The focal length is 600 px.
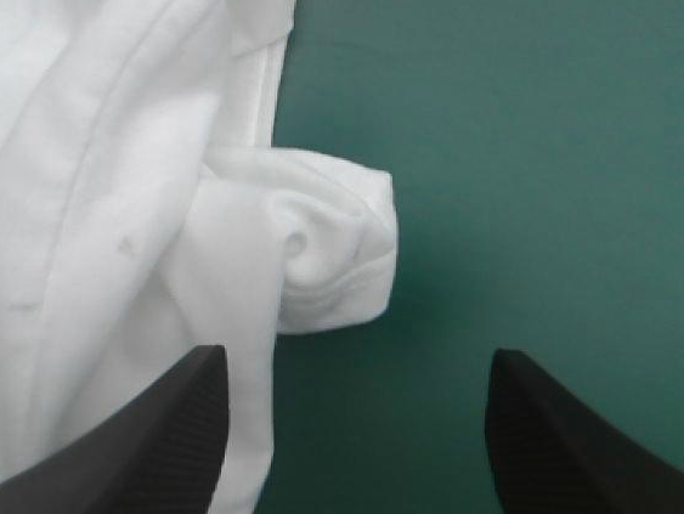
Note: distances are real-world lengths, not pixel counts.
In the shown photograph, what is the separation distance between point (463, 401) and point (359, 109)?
0.285 ft

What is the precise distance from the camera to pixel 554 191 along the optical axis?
16.5cm

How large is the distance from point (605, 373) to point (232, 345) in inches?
4.16

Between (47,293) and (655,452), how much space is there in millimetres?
169

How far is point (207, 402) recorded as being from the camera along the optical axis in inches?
4.23

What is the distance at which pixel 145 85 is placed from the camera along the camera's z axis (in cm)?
13.8

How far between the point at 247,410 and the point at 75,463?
80 millimetres

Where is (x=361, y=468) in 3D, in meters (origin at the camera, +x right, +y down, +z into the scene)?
(0.006, 0.060, 0.173)

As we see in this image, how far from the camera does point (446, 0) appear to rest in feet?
0.515

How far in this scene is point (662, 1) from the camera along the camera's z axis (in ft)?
0.525

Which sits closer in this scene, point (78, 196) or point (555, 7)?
point (78, 196)

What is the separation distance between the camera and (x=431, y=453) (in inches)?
6.84

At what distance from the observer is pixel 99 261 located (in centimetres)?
13.5

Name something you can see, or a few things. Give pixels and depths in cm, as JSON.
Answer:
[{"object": "T-shirt", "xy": [329, 243], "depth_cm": 14.4}]

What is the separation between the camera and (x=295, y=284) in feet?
0.477

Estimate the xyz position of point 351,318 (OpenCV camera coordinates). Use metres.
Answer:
(0.003, 0.017, 0.162)

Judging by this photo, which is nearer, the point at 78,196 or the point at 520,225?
the point at 78,196

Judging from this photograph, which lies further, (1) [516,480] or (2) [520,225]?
(2) [520,225]
